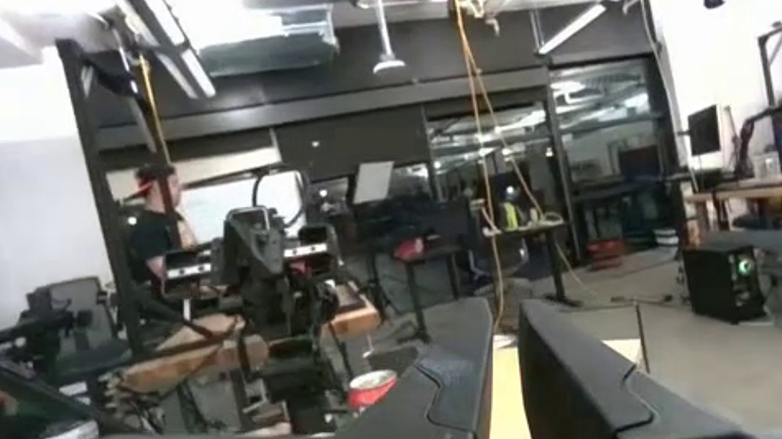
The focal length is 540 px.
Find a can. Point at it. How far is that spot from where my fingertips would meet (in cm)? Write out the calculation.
Where the fingertips would meet: at (515, 326), depth ≈ 10.9 cm
Can: at (362, 387), depth ≈ 60.1 cm
Ahead = object depth − fingertip depth = 60.1 − 10.9 = 49.2 cm
Right of the fingertips ≈ -12.5 cm
Down from the fingertips ≈ 15.3 cm
Distance = √(ahead² + right² + down²) = √(49.2² + (-12.5)² + 15.3²) = 53.0 cm
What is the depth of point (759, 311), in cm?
336.9
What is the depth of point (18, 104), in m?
3.264
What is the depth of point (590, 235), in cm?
494.2
